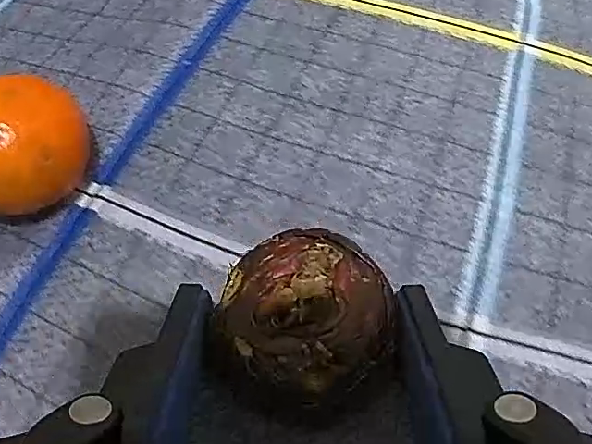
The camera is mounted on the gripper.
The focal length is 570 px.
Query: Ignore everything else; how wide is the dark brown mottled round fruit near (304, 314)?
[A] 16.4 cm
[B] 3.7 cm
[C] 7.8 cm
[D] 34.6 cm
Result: B
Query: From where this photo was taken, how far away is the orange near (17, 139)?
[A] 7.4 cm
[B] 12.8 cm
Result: B
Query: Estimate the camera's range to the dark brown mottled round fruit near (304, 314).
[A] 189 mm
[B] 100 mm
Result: B
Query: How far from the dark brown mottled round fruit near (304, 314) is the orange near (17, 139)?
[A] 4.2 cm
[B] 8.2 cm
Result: B
